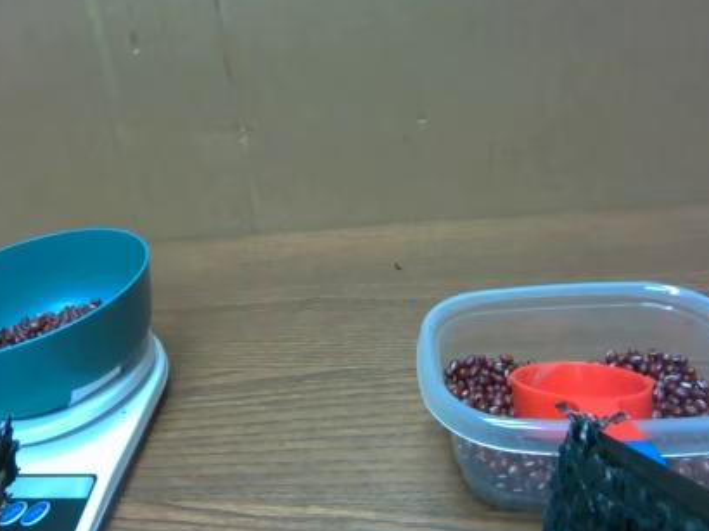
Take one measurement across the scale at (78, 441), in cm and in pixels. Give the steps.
Physical span ≈ 7.4 cm
Edges: (16, 420), (126, 471)
Apparent span = √((126 − 16)² + (471 − 420)²) = 121 px
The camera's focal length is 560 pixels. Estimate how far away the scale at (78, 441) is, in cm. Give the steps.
Depth = focal length × physical span ÷ apparent span = 560 × 7.4 ÷ 121 = 34.2 cm
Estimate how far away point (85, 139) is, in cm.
64.4
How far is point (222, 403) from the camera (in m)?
0.393
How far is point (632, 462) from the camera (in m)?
0.077
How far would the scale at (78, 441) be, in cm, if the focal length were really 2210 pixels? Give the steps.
Depth = focal length × physical span ÷ apparent span = 2210 × 7.4 ÷ 121 = 135.2 cm
